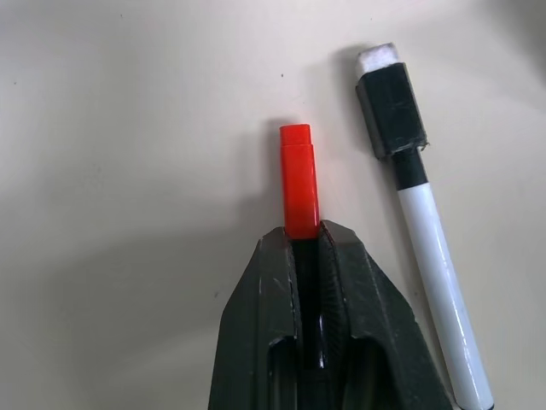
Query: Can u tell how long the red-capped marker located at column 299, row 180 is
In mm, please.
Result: It comes to about 34 mm.
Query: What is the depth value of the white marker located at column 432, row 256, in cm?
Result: Estimated at 9.8 cm.
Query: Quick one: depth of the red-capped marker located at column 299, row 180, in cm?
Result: Estimated at 9.8 cm.
